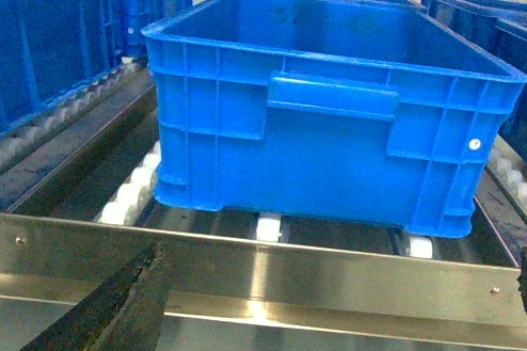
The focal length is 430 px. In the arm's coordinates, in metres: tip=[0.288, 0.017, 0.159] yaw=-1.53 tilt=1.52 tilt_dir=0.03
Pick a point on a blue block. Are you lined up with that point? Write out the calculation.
Blue block: at (310, 106)
Where the gripper would land if lowered vertically: below the image
Gap right in the image ≈ 0.002 m
Gap up in the image ≈ 0.230 m
Image right, in the arm's axes = (cos(yaw), sin(yaw)) = (cos(-1.53), sin(-1.53)) = (0.041, -0.999)
Image up, in the arm's axes = (-sin(yaw), cos(yaw)) = (0.999, 0.041)
Move = gap right · image right + gap up · image up = 0.002 · (0.041, -0.999) + 0.230 · (0.999, 0.041) = (0.230, 0.007) m
New position = tip + move = (0.288, 0.017) + (0.230, 0.007) = (0.518, 0.024) m
Length of the move = √(0.230² + 0.007²) = 0.230 m
Lined up (within 0.02 m)? 0.230 ≥ 0.02, so no
